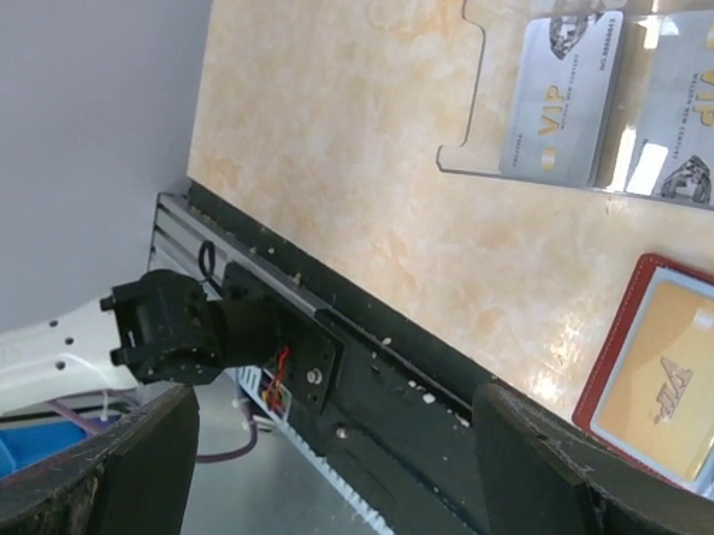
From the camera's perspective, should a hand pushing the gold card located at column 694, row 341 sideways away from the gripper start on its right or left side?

left

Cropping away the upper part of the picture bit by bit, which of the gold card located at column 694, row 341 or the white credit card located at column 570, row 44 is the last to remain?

the gold card

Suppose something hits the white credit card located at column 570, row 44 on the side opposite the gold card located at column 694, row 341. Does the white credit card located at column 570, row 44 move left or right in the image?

right

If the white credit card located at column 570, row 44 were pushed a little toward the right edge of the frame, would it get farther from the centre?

yes

